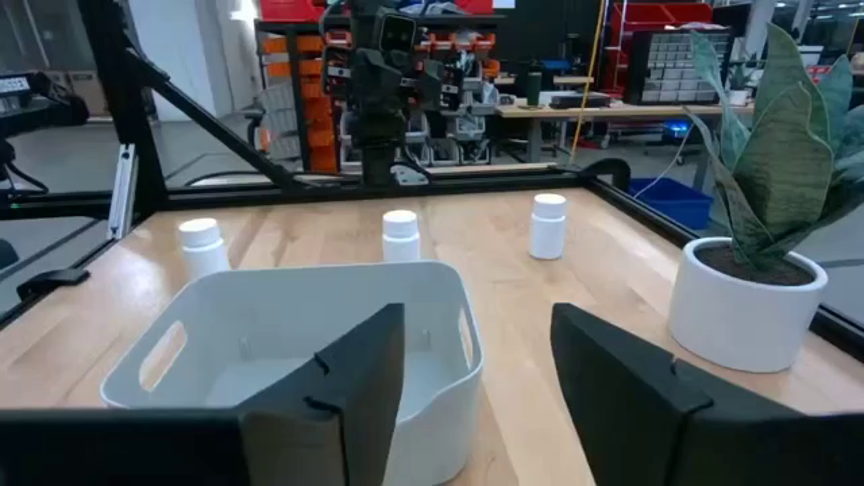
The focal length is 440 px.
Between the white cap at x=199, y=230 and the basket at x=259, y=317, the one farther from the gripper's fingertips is the white cap.
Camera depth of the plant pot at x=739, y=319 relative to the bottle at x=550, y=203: closer.
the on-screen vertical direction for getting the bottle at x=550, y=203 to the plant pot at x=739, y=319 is down
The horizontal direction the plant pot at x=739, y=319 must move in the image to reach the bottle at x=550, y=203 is left.
